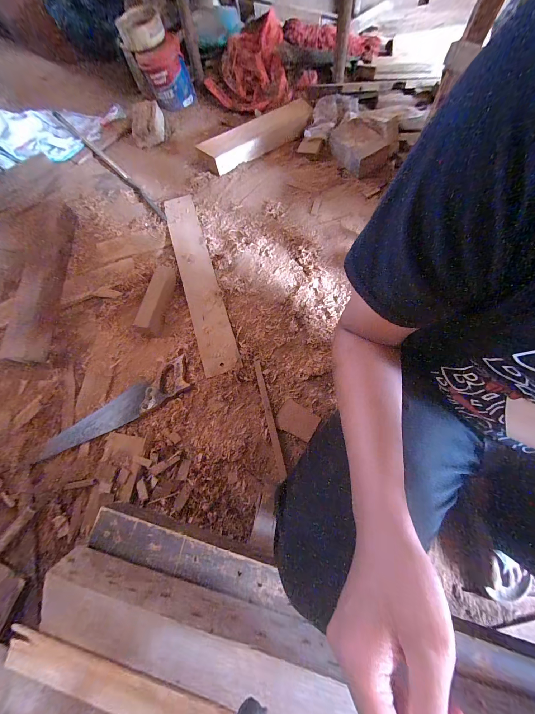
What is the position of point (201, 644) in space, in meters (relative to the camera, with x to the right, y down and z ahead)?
(-0.080, 0.346, 0.314)

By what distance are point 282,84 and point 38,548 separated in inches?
71.50

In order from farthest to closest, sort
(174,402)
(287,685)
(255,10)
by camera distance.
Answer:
(255,10) > (174,402) > (287,685)

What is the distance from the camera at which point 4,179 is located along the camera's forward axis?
3.432 feet

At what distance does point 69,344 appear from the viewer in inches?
33.92

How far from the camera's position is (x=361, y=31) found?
1.154 meters

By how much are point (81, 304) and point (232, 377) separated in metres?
0.591

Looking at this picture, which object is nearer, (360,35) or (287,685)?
(287,685)

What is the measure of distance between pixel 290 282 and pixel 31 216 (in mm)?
1009

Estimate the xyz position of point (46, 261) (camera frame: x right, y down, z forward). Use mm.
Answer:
(-770, -331, 911)

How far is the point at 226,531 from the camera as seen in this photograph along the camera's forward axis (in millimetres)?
616

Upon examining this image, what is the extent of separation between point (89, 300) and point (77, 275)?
0.105 meters

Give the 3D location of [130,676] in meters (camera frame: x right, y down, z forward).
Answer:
(-0.173, 0.403, 0.330)

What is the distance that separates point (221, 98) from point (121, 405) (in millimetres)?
1361

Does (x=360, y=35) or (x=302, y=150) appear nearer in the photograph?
(x=302, y=150)

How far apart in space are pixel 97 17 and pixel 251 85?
0.709 metres

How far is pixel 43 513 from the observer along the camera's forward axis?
689 millimetres

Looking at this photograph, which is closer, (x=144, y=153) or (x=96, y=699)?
(x=96, y=699)

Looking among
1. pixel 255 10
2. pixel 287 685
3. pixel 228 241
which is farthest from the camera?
pixel 255 10

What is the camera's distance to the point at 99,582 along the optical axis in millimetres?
348

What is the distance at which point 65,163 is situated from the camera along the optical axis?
3.524 feet

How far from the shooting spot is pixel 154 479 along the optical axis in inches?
26.51

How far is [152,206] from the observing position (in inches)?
39.80
